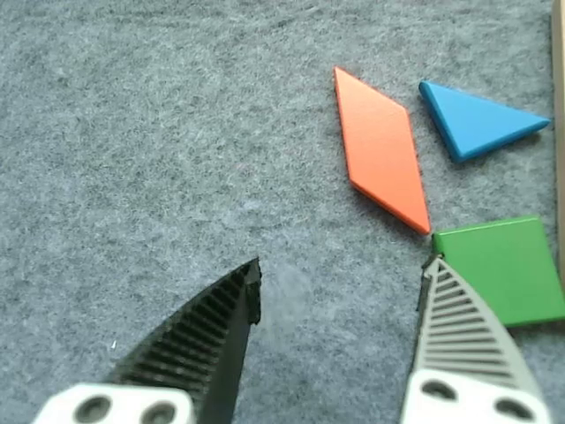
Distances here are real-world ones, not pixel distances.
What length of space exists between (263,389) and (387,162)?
9.5 centimetres

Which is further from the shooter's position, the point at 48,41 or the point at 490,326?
the point at 48,41

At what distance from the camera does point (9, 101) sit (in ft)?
0.651

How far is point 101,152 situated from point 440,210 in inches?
5.81

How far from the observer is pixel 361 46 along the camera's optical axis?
0.169 m

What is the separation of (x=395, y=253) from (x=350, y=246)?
1.7 centimetres

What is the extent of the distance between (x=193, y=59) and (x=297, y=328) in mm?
126

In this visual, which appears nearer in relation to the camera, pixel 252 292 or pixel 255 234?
pixel 252 292

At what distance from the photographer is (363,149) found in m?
0.149

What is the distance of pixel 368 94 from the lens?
6.05 inches

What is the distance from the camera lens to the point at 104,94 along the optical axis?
18.8cm

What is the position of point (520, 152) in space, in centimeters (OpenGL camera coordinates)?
(8.8, 2.2, -14.8)

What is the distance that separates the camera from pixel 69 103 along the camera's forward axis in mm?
191

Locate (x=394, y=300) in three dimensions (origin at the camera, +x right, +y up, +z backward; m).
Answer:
(0.041, -0.032, -0.146)

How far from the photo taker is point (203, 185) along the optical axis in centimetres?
16.9

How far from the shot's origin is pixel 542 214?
143 mm

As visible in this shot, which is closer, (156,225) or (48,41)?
(156,225)
